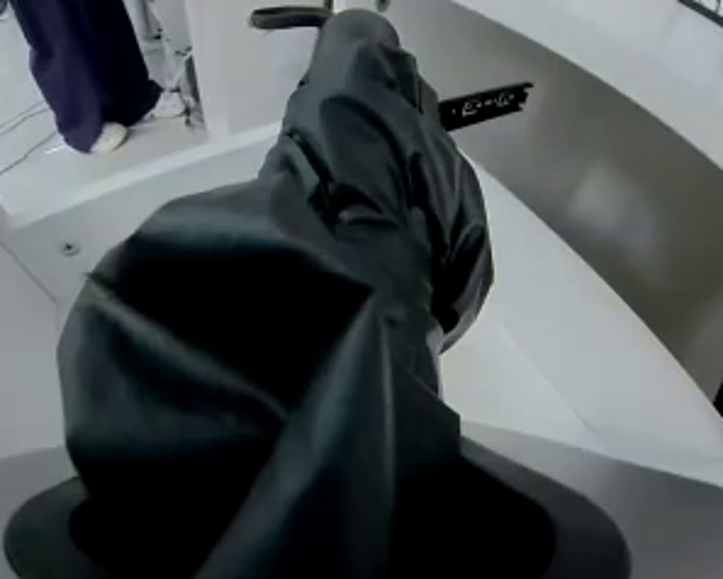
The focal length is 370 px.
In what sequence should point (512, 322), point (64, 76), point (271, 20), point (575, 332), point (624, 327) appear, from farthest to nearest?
point (64, 76) > point (512, 322) > point (575, 332) > point (624, 327) > point (271, 20)

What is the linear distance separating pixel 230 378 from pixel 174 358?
11 millimetres

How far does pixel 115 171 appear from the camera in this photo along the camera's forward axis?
3.368 feet

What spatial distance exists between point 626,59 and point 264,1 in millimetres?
780

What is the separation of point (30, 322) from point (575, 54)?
0.286 m

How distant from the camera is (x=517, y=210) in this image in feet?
0.631

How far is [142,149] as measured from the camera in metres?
1.094

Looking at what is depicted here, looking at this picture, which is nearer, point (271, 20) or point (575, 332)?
point (271, 20)

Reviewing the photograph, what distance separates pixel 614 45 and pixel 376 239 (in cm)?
9.3

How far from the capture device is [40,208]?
0.164 meters

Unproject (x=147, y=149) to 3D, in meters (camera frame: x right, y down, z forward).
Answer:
(-0.739, -0.472, 1.098)

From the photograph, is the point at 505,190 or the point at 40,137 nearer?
the point at 505,190

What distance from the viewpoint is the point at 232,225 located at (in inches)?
2.71

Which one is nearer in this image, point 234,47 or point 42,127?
point 234,47

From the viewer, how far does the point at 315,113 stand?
0.098 meters

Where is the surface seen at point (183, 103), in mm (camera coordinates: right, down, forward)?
(-680, -708, 1215)

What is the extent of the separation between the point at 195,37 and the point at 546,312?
106.6 centimetres

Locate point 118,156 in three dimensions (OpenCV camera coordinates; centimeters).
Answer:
(-83.3, -43.9, 106.0)

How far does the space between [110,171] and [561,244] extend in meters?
1.302

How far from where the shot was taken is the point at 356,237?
9.1 centimetres

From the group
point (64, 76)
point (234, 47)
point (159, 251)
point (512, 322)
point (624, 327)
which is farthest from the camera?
point (64, 76)

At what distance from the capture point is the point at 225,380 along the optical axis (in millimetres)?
61

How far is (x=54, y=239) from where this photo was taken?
0.571ft
